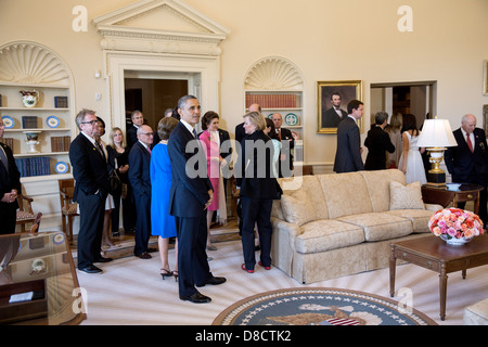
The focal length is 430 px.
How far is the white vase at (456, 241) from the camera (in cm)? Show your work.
Endpoints: (440, 237), (471, 239)
Physical size ≈ 27.9 cm
Apparent size = √((471 - 440)² + (239 - 237)²) = 31 px
Depth = focal length × physical size / apparent size = 430 × 27.9 / 31 = 387.0 cm
